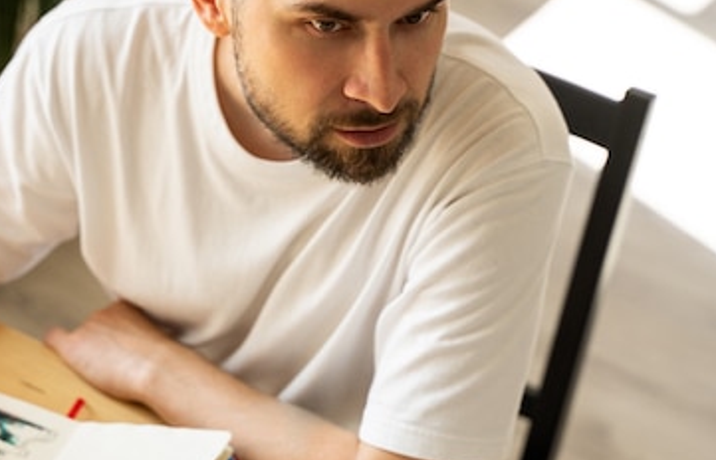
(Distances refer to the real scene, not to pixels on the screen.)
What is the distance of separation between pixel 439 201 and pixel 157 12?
1.15 ft

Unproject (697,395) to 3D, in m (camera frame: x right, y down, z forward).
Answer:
(0.59, 0.29, 2.63)

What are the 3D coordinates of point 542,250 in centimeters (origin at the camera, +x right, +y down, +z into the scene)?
(17, 2, 136)

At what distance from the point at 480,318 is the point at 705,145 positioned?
1.88m

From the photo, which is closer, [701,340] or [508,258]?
[508,258]

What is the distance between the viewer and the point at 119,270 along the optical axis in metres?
1.56

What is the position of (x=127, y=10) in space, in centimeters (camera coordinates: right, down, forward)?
(-23, -22, 148)

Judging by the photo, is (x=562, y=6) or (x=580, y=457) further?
(x=562, y=6)

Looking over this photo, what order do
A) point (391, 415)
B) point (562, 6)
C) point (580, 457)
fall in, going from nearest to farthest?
point (391, 415)
point (580, 457)
point (562, 6)

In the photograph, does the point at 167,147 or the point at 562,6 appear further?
the point at 562,6

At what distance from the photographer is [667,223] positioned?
296 cm

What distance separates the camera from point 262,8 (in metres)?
1.28

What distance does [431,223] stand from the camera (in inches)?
53.9

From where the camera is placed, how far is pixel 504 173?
135cm

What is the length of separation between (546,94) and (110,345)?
1.60 ft

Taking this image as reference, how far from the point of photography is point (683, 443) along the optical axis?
2544mm

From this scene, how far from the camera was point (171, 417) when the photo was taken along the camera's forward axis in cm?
140

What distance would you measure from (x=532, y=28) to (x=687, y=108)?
40cm

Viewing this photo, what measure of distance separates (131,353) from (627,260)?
1.62 meters

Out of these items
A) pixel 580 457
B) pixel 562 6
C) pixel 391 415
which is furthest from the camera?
pixel 562 6

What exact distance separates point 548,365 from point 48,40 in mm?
612

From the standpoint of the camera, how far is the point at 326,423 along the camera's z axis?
4.56 ft

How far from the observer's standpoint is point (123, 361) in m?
1.43
